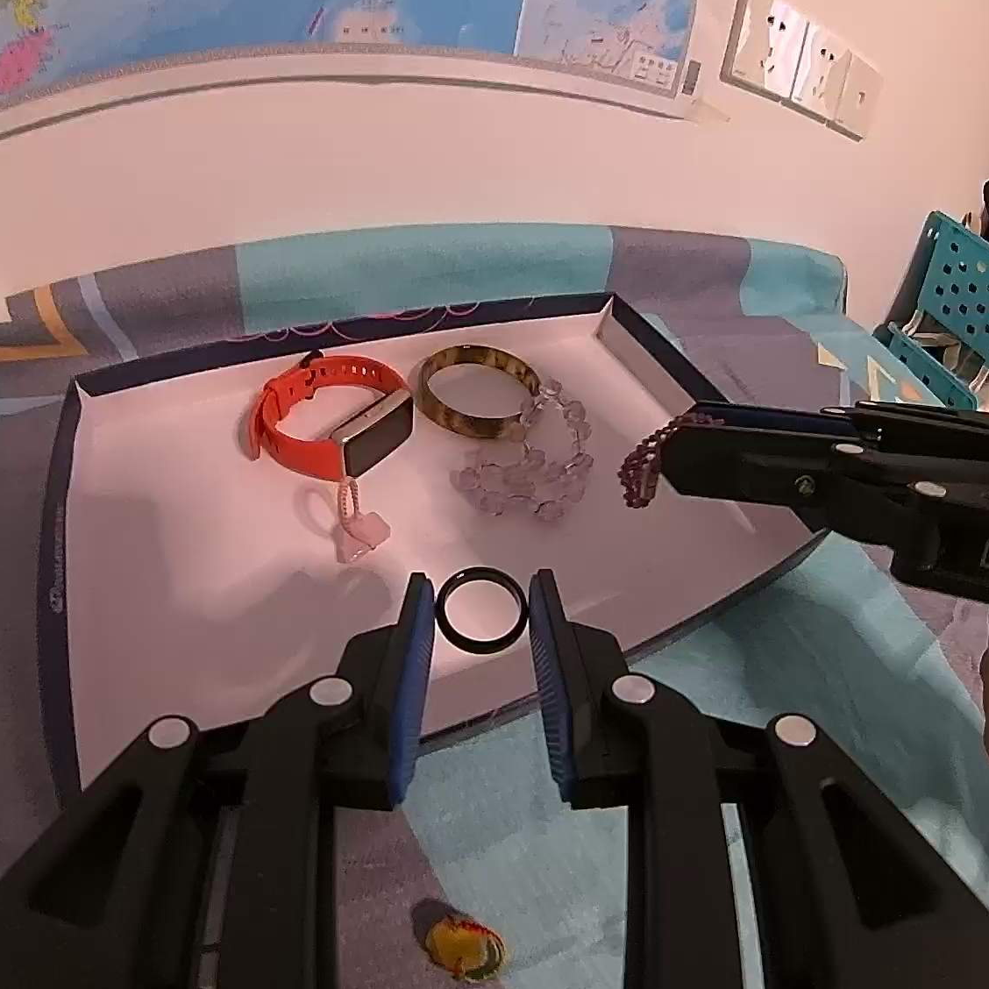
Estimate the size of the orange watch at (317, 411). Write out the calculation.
Physical size ≈ 6.7 cm
Endpoints: (259, 395), (408, 437)
Apparent size = √((408 - 259)² + (437 - 395)²) = 155 px
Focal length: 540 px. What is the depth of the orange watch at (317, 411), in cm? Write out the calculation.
Depth = focal length · physical size / apparent size = 540 · 6.7 / 155 = 23.3 cm
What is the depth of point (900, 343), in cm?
68.3
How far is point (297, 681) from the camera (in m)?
0.155
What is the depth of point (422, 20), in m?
0.221
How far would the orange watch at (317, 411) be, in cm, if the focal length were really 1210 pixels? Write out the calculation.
Depth = focal length · physical size / apparent size = 1210 · 6.7 / 155 = 52.3 cm
